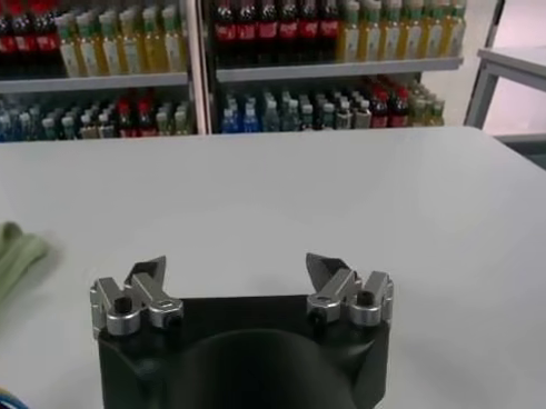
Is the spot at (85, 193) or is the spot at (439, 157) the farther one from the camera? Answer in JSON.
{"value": "spot at (439, 157)"}
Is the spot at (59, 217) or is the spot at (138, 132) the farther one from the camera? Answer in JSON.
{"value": "spot at (138, 132)"}
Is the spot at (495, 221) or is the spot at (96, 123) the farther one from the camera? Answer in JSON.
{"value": "spot at (96, 123)"}
